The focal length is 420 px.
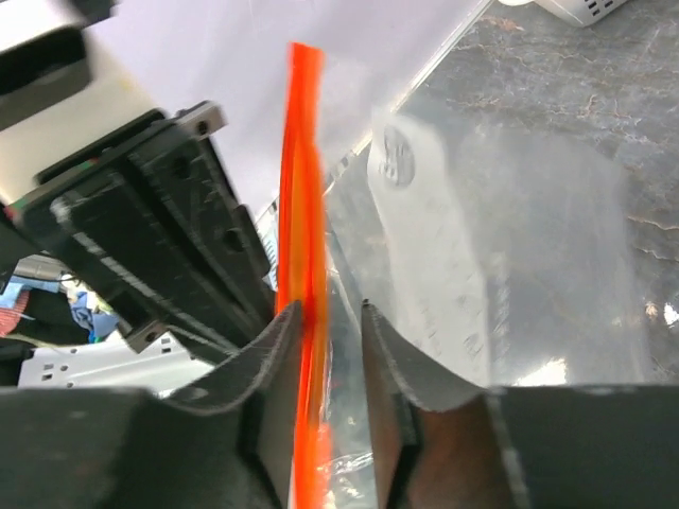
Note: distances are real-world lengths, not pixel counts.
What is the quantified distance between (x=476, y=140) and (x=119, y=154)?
1.299 feet

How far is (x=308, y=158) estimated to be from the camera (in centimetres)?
15.3

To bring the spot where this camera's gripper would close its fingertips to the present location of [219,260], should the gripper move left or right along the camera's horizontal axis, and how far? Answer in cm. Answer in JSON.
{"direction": "left", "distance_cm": 4.3}

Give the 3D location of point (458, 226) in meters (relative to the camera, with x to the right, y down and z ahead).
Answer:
(0.128, -0.031, 0.438)

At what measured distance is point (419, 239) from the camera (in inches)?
18.58

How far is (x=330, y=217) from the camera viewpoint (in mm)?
601

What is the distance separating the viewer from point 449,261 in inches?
17.16

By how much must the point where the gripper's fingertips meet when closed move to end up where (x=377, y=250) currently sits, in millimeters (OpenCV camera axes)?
(51, -27, 366)

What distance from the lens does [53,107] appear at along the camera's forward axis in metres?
0.133

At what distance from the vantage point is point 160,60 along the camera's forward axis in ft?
1.650

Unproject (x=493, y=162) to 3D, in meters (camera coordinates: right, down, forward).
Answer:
(0.162, -0.096, 0.427)

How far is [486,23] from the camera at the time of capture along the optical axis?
48.2 cm

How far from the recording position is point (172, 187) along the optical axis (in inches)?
5.57

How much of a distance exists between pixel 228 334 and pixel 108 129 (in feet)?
0.277

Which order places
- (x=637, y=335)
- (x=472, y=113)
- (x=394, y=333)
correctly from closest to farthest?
1. (x=394, y=333)
2. (x=637, y=335)
3. (x=472, y=113)

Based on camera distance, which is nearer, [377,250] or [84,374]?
[84,374]

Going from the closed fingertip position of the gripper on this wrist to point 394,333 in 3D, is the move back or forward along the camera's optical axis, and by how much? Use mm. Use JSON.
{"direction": "back", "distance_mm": 39}

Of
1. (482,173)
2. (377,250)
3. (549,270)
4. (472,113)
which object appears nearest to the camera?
(549,270)

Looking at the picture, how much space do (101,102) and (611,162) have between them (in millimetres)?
373

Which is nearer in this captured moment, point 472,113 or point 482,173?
point 482,173

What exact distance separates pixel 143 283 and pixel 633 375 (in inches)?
13.03

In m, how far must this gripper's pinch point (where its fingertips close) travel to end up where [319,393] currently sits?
0.041

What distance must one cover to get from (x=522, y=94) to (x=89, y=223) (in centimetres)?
42.7

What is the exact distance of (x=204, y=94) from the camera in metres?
0.550

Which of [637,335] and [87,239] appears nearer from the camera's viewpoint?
[87,239]

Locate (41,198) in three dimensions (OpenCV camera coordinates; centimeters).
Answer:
(-9.3, -1.8, 12.9)

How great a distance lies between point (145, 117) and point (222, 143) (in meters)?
0.489
